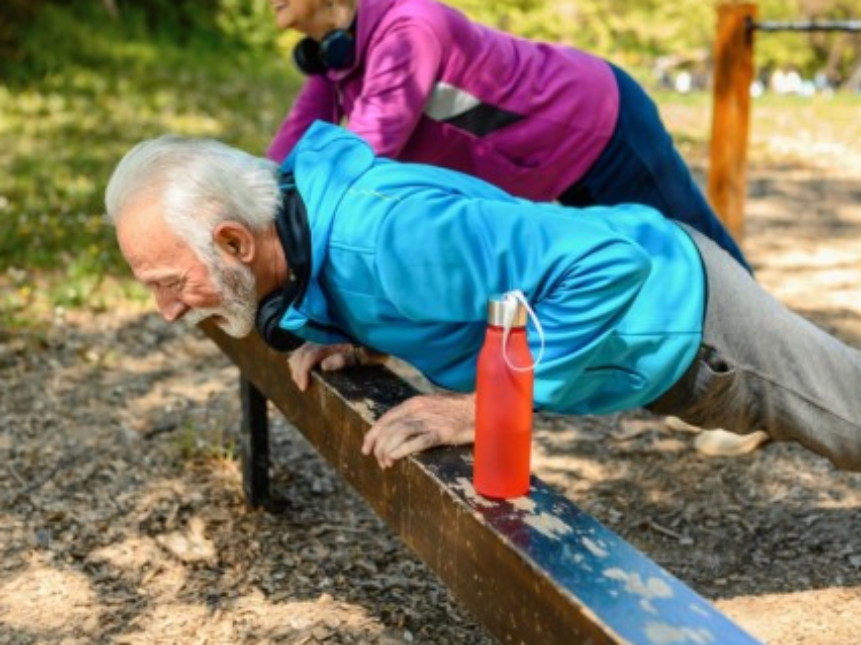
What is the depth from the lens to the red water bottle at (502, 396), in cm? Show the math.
Edge pixels: (508, 292), (501, 500)
Actual size across the line of sight ≈ 34.3 cm
Size in pixels = sqrt((508 - 501)^2 + (500 - 292)^2) = 208 px
Focal length ≈ 1210 px
Distance from the camera = focal length * actual size / size in pixels = 1210 * 34.3 / 208 = 199.5 cm
